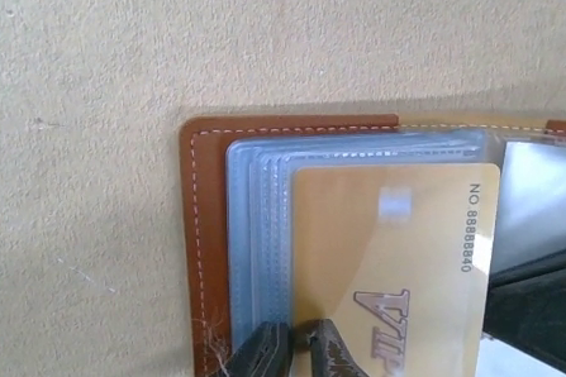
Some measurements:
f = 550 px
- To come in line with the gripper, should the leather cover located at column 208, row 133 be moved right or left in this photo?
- Right
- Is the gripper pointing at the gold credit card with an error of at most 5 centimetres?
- Yes
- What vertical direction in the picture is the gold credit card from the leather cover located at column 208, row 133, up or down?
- Down
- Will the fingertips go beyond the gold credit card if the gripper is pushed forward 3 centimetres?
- Yes
